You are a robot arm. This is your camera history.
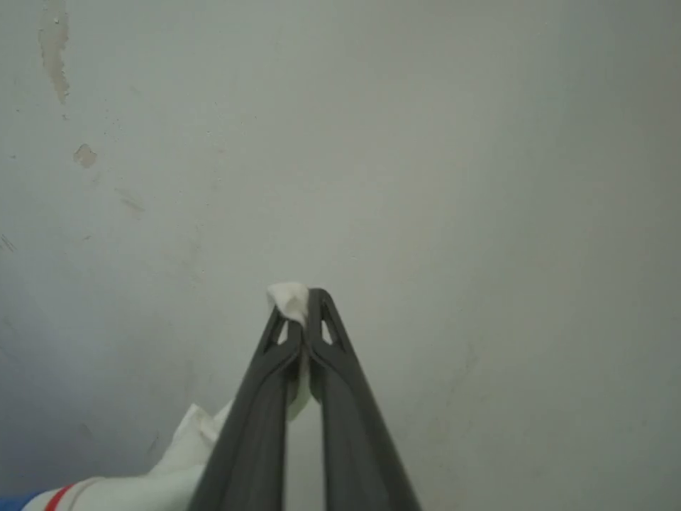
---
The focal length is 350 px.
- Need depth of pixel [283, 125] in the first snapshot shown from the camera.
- 24.2 centimeters
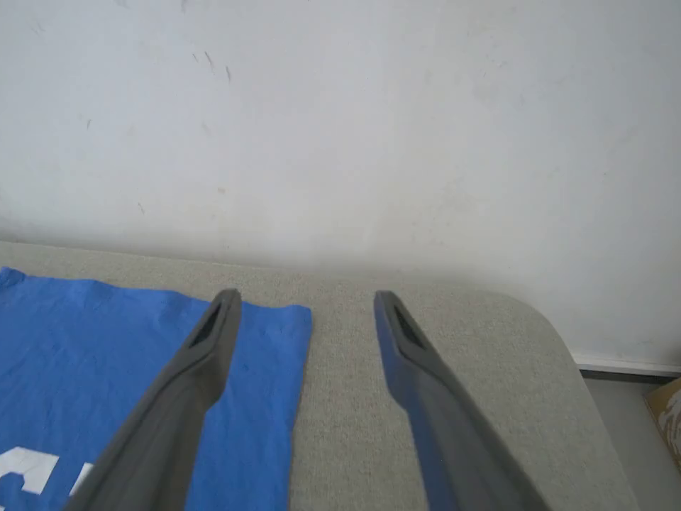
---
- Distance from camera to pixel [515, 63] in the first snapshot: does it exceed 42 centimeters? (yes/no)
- No
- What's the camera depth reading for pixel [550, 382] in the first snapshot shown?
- 27.6 centimeters
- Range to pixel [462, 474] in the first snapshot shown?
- 30.0 centimeters
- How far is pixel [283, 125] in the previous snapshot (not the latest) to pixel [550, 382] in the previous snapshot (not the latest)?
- 27.7 centimeters
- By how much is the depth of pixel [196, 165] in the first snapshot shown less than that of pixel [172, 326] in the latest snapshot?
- 9.8 centimeters
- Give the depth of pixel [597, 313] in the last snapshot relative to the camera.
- 62.4 centimeters
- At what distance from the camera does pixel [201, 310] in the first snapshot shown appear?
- 26.0 centimeters
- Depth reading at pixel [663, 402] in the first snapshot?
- 28.1 centimeters
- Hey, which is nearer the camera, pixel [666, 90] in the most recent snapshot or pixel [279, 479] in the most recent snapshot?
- Pixel [279, 479] in the most recent snapshot
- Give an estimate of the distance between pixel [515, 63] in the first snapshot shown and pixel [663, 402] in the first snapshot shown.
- 28.3 centimeters
